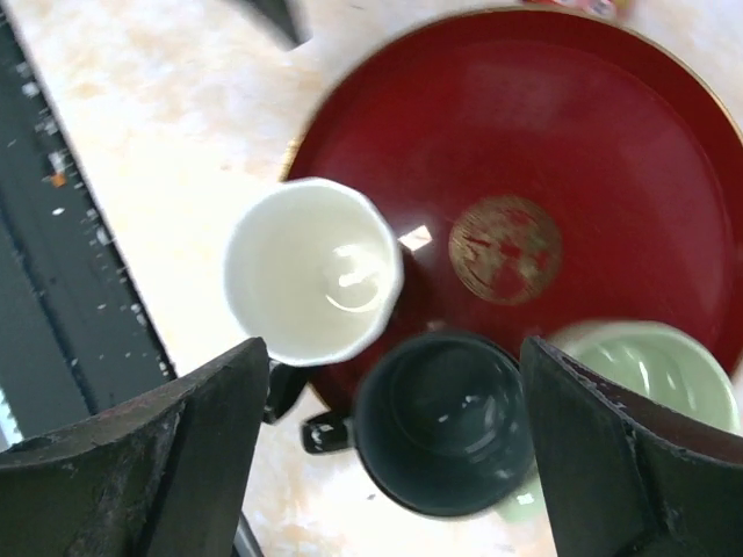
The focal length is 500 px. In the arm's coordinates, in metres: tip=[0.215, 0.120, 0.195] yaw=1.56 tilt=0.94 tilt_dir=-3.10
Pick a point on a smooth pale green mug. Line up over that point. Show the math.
Smooth pale green mug: at (643, 354)
Going straight down, the gripper lands at: (412, 338)
Offset right in the image: about 0.120 m
Offset up in the image: about -0.009 m
Image right, in the arm's axes = (cos(yaw), sin(yaw)) = (cos(1.56), sin(1.56)) = (0.011, 1.000)
Image up, in the arm's axes = (-sin(yaw), cos(yaw)) = (-1.000, 0.011)
Move = offset right * image right + offset up * image up = 0.120 * (0.011, 1.000) + (-0.009) * (-1.000, 0.011) = (0.010, 0.120) m
Target = tip + move = (0.215, 0.120) + (0.010, 0.120) = (0.225, 0.240) m
Length of the move = sqrt(0.010^2 + 0.120^2) = 0.120 m
Already lined up (within 0.02 m)? 0.120 >= 0.02, so no
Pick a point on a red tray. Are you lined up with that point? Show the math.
Red tray: at (531, 138)
Going straight down, the gripper lands at: (412, 338)
Offset right in the image: about 0.074 m
Offset up in the image: about 0.128 m
Image right, in the arm's axes = (cos(yaw), sin(yaw)) = (cos(1.56), sin(1.56)) = (0.011, 1.000)
Image up, in the arm's axes = (-sin(yaw), cos(yaw)) = (-1.000, 0.011)
Move = offset right * image right + offset up * image up = 0.074 * (0.011, 1.000) + 0.128 * (-1.000, 0.011) = (-0.127, 0.075) m
Target = tip + move = (0.215, 0.120) + (-0.127, 0.075) = (0.088, 0.195) m
Length of the move = sqrt((-0.127)^2 + 0.075^2) = 0.147 m
Lined up (within 0.02 m)? 0.147 >= 0.02, so no
